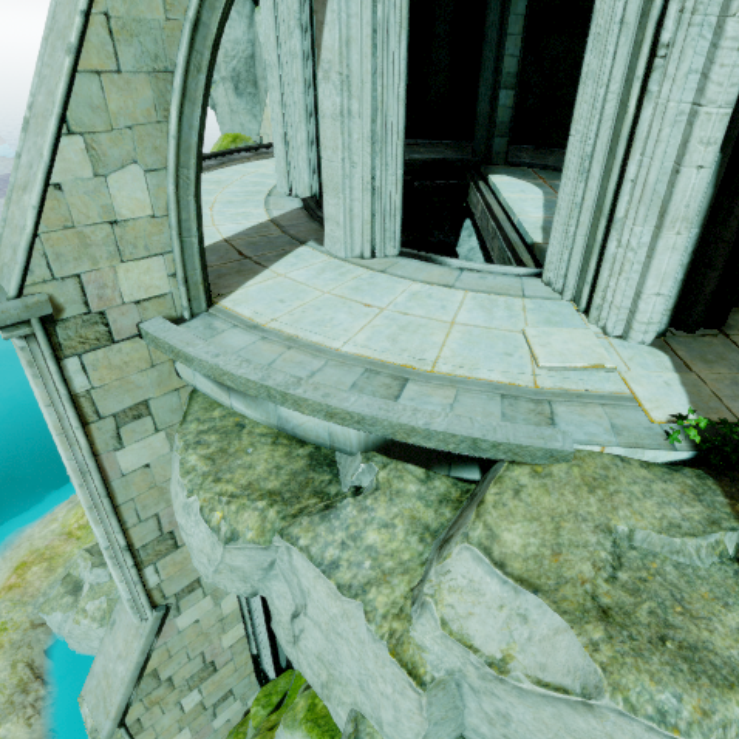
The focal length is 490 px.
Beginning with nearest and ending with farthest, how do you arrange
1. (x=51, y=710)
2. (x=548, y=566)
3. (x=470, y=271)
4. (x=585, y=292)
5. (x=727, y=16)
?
(x=548, y=566) → (x=727, y=16) → (x=585, y=292) → (x=470, y=271) → (x=51, y=710)

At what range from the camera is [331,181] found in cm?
680

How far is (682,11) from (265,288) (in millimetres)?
5140

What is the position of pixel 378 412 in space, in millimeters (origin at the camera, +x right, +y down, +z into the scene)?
(87, 347, 4164)

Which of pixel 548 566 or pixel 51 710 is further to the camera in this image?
pixel 51 710

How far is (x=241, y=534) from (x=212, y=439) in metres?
1.23

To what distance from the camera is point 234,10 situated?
13.9 meters

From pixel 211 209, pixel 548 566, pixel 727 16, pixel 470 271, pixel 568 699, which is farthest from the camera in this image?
pixel 211 209

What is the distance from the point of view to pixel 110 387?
5.57 m

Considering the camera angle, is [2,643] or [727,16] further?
[2,643]

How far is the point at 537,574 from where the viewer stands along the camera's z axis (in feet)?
10.5

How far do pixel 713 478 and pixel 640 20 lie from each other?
4301 millimetres

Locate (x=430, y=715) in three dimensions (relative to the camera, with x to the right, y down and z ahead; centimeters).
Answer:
(44, 239, 353)

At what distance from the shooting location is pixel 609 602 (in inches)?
116

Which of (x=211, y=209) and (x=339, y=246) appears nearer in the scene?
(x=339, y=246)

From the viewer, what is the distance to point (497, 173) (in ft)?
41.7

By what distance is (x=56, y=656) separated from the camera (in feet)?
59.7

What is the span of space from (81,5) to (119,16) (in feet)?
0.94

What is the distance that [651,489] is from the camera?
11.7 ft

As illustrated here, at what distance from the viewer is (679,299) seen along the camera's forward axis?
5376mm

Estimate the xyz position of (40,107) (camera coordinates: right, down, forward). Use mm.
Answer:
(-2842, -2298, 4501)

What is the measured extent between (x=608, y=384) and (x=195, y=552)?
4.23 meters

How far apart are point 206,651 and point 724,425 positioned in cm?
840
